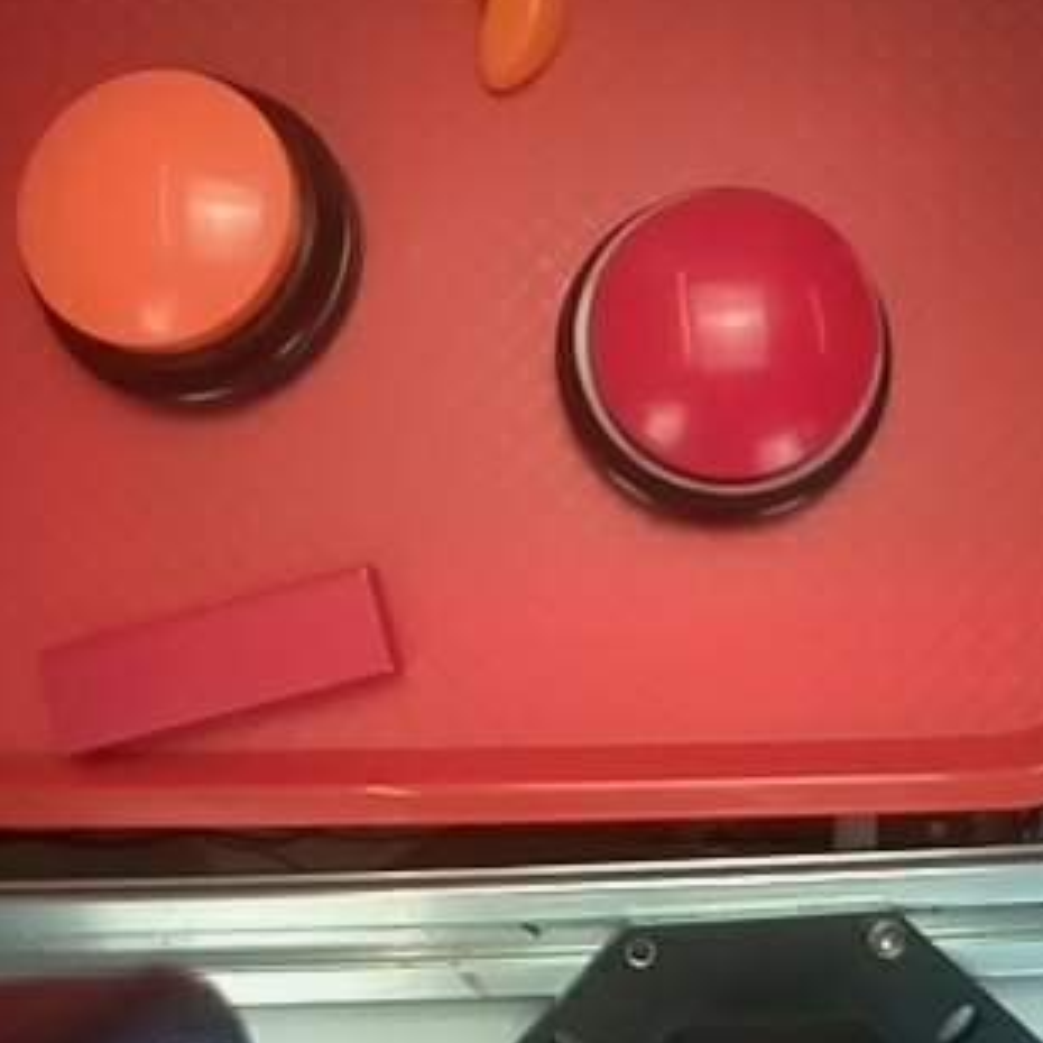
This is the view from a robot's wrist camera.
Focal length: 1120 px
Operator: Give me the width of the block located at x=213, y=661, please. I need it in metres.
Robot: 0.027 m.
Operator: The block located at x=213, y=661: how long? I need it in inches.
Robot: 3.6 in.
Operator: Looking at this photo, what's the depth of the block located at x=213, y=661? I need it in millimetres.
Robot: 280 mm.
